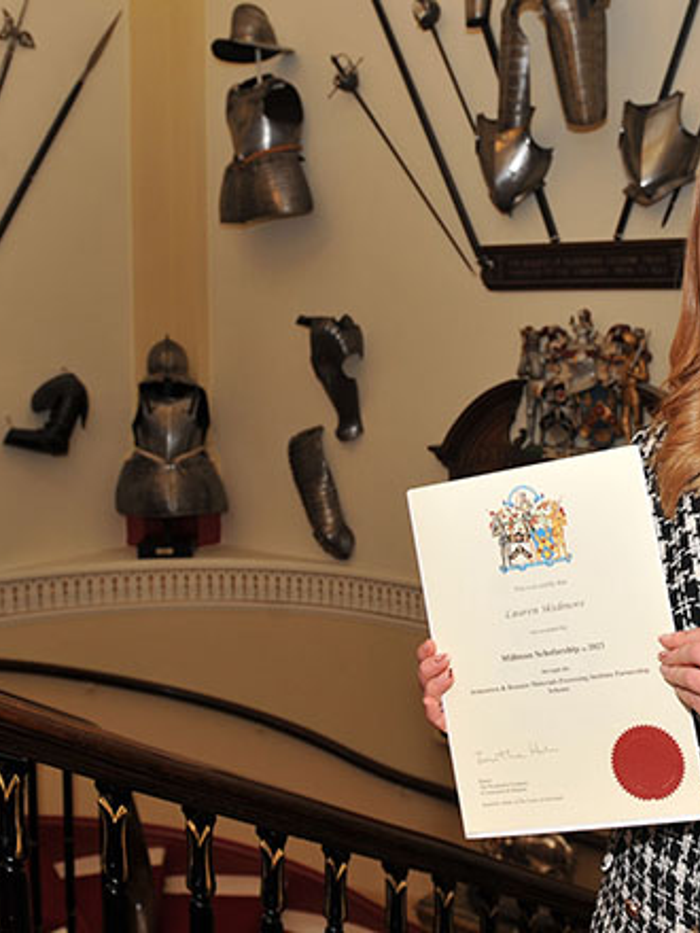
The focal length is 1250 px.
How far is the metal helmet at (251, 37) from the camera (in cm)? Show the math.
Edge pixels: (210, 49), (291, 49)
Real size ≈ 32.1 cm
Size in pixels = 291 - 210 = 81 px
Distance from the camera = focal length * real size / size in pixels = 1250 * 32.1 / 81 = 495.4 cm
